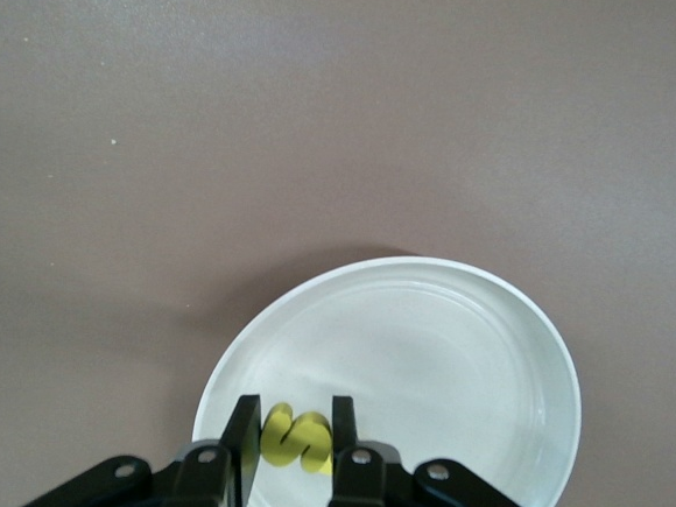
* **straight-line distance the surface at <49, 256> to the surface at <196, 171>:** 8.1 cm
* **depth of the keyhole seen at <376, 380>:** no keyhole visible
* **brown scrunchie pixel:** no brown scrunchie in this image
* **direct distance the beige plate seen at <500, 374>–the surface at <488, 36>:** 17.2 cm
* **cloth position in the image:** not found
